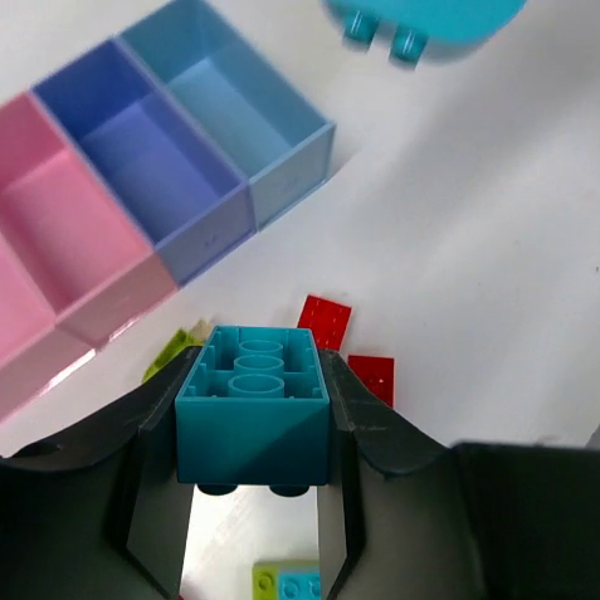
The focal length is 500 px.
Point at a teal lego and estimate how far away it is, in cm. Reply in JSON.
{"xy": [253, 403], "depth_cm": 9.9}
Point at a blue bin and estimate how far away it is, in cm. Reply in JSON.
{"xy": [267, 128], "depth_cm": 41.7}
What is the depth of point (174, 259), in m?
0.336
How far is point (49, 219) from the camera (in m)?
0.398
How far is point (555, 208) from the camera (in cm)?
39.1
